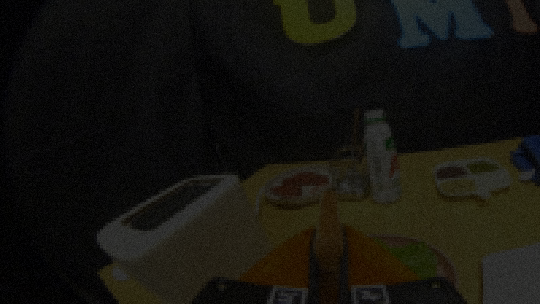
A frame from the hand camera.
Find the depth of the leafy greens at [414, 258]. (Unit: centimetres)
17.7 centimeters
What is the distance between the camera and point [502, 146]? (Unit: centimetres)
34.9 centimeters
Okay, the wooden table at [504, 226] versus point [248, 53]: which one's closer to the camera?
the wooden table at [504, 226]
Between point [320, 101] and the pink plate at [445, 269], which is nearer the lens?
the pink plate at [445, 269]
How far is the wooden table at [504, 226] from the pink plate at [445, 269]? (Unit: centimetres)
14.1 centimeters
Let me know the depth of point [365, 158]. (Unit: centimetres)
45.9 centimeters
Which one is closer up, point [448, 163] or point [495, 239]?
point [495, 239]
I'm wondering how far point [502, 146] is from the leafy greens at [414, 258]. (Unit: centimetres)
50.4 centimeters
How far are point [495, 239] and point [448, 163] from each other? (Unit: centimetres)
27.6 centimeters
